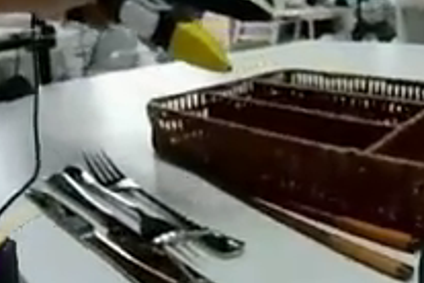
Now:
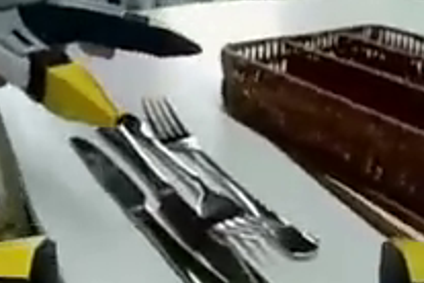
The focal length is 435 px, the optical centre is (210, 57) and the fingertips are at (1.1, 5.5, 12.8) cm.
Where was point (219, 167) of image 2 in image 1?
[154, 198]
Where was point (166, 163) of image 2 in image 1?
[108, 199]
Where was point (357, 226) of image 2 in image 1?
[280, 231]
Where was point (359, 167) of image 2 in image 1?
[276, 183]
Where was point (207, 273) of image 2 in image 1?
[152, 275]
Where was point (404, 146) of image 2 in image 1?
[311, 160]
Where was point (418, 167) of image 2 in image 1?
[326, 175]
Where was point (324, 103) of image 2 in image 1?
[241, 136]
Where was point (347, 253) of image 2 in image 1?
[271, 250]
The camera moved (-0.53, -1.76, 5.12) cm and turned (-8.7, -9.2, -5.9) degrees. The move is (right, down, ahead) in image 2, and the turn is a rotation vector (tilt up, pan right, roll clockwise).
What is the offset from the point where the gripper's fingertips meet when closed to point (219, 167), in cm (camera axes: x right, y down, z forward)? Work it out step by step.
In image 1: (154, 198)
Lens distortion: too large to triangulate
Depth: about 29.3 cm
Right of the camera: about 0.6 cm
Down from the camera: about 7.6 cm
Offset = (right, down, depth) - fingertips = (0.6, 7.6, 29.3) - (1.1, 5.5, 12.8) = (-0.5, 2.1, 16.5) cm
Would closing now pinch that exact spot? no
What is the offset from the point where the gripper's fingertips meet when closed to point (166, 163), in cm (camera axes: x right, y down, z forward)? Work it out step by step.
In image 1: (108, 199)
Lens distortion: too large to triangulate
Depth: about 29.7 cm
Right of the camera: about -3.0 cm
Down from the camera: about 7.4 cm
Offset = (right, down, depth) - fingertips = (-3.0, 7.4, 29.7) - (1.1, 5.5, 12.8) = (-4.1, 1.9, 16.9) cm
Would closing now pinch that exact spot? no
